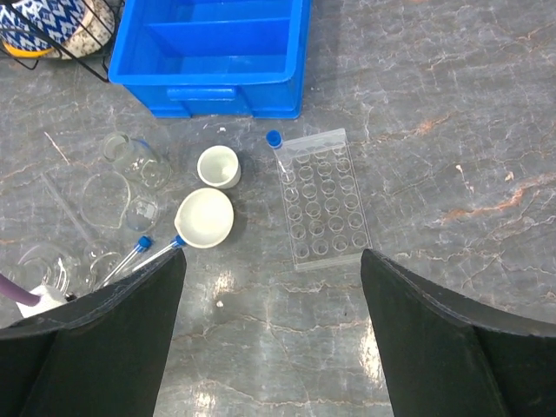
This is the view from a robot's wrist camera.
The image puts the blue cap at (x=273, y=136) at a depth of 0.301 m.
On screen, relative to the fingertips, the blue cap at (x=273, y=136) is higher.
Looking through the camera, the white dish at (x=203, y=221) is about 0.369 m away.
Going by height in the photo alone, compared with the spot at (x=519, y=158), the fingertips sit lower.
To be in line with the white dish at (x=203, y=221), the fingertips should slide 0.076 m left.
